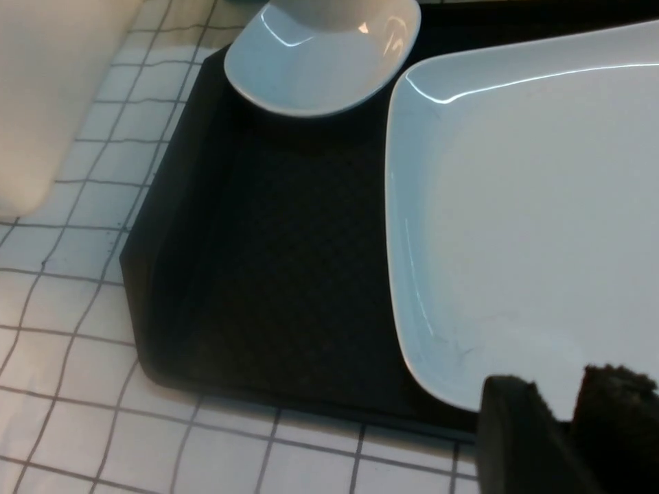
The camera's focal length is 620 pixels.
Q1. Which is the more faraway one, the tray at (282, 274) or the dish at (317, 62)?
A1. dish

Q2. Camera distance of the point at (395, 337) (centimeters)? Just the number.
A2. 35.1

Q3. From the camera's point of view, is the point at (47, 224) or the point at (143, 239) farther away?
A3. point at (47, 224)

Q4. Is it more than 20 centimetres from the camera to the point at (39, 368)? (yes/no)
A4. yes

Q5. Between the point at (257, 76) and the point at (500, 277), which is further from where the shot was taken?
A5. point at (257, 76)

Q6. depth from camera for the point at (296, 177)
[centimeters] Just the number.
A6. 42.7

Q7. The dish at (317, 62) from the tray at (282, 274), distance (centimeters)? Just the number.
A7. 17.7

